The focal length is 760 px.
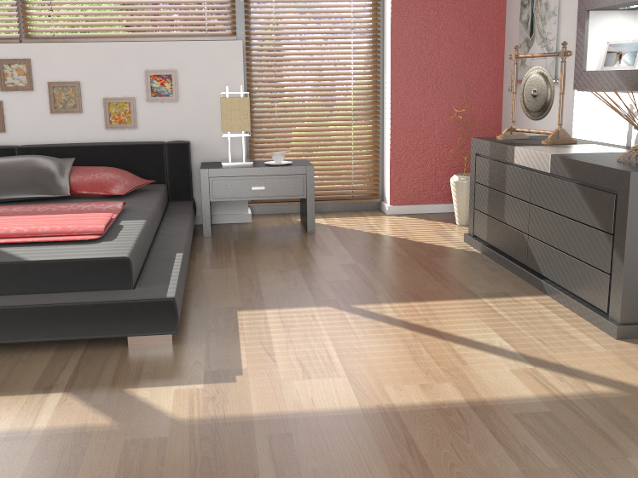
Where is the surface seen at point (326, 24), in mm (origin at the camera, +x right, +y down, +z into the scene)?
(50, -1496, 5284)

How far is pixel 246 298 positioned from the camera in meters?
3.33

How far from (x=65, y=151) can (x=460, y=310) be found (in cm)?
282

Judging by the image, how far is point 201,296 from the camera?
3384 millimetres

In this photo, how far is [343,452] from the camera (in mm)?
1940

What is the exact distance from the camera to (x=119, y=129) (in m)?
4.91

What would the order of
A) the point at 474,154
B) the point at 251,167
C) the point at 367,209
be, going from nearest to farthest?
the point at 474,154
the point at 251,167
the point at 367,209

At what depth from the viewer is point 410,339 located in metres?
2.78

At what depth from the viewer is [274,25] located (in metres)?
5.24

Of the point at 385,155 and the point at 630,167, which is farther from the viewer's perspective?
the point at 385,155

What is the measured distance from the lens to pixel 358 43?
17.3 feet

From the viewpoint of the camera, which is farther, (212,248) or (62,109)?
(62,109)

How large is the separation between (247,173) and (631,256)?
2511 millimetres

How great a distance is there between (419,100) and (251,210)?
1.42m

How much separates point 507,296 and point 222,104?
7.35 feet

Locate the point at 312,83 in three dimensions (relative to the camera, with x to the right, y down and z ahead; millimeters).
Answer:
(-45, -1084, 5296)

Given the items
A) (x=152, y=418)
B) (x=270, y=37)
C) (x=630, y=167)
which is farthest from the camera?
(x=270, y=37)

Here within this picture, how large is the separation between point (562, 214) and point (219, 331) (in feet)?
4.93

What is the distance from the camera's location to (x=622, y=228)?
8.94 ft

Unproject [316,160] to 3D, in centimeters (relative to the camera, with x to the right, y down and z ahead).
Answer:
(-2, -56, 540)

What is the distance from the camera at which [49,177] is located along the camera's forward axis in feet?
13.7

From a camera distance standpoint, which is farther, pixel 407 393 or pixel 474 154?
pixel 474 154

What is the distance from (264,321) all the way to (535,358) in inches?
41.1
